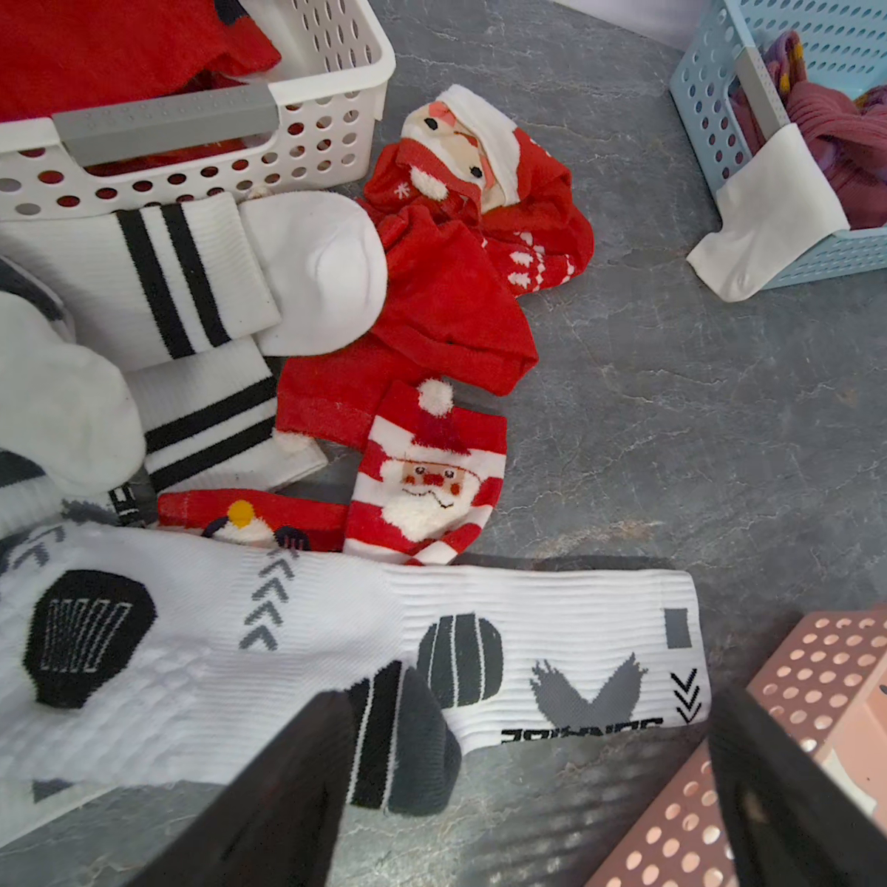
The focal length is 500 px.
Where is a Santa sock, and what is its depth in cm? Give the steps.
Position in the image: (436, 451)
Endpoints: (364, 459), (500, 492)
Span in pixels = √((500 − 364)² + (492 − 459)²) = 140 px
Real span ≈ 7.7 cm
Distance from the camera = focal length × real span ÷ span in pixels = 500 × 7.7 ÷ 140 = 27.5 cm
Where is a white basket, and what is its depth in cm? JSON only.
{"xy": [3, 171], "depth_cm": 19.3}
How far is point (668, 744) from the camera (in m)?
0.291
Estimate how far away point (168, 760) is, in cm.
17.3
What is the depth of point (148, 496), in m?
0.235
